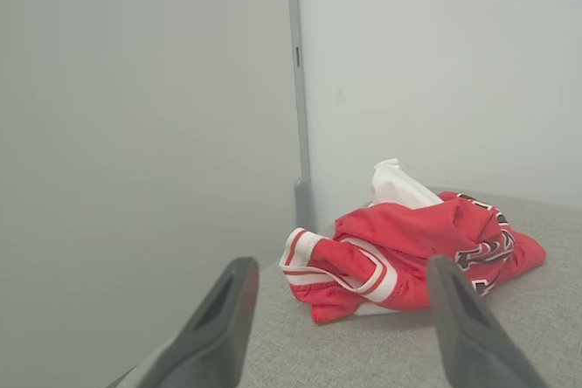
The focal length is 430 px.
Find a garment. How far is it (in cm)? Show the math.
Position in the image: (354, 272)
Endpoints: (403, 204), (421, 309)
Apparent size = sqrt((421 - 403)**2 + (309 - 204)**2) = 107 px
Physical size ~ 8.4 cm
Distance from the camera = focal length * physical size / apparent size = 430 * 8.4 / 107 = 33.8 cm
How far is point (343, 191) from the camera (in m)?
0.985
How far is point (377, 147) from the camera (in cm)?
88.2
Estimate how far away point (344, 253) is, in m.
0.314
